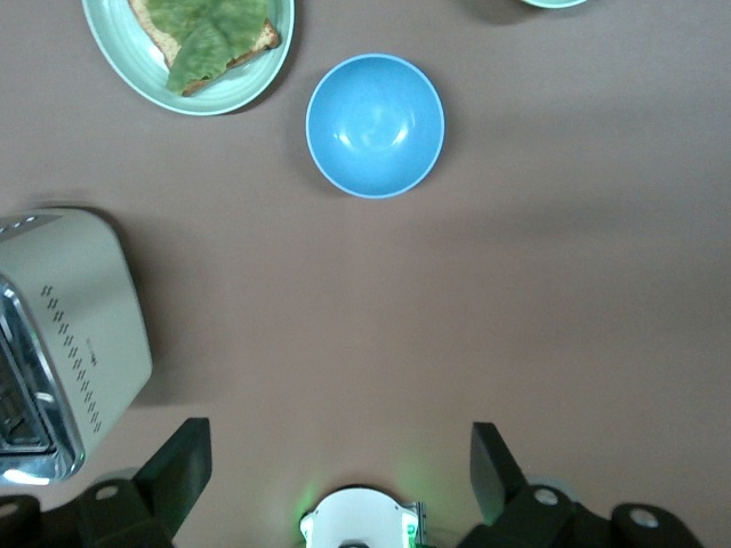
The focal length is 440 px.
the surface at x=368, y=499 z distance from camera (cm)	67
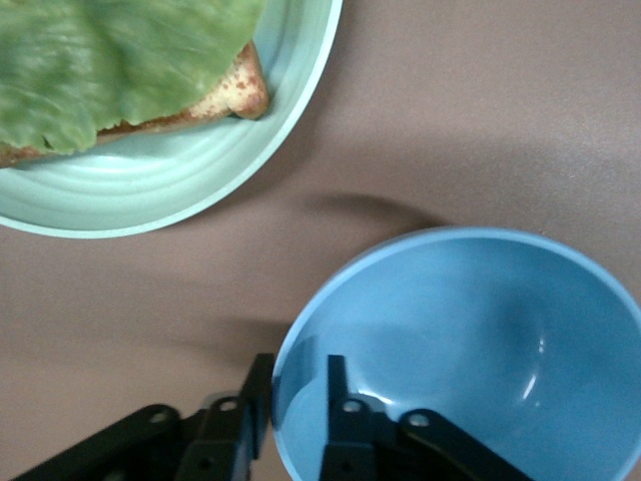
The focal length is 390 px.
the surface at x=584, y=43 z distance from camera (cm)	15
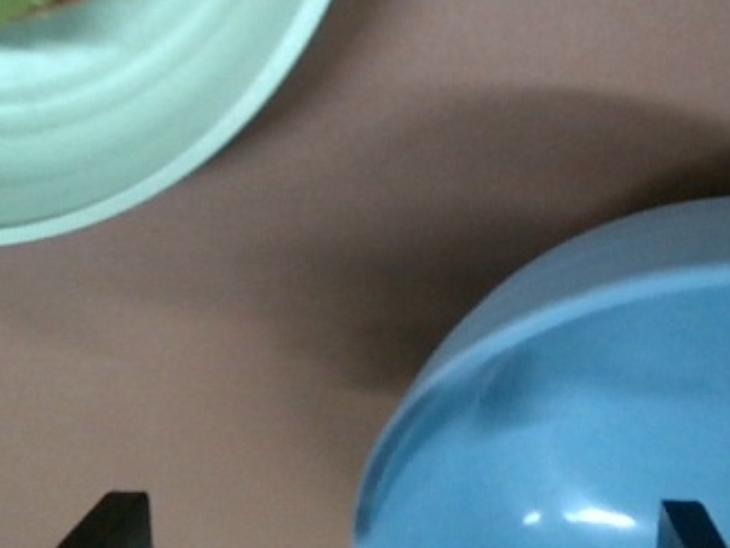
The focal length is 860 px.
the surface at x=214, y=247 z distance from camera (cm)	19
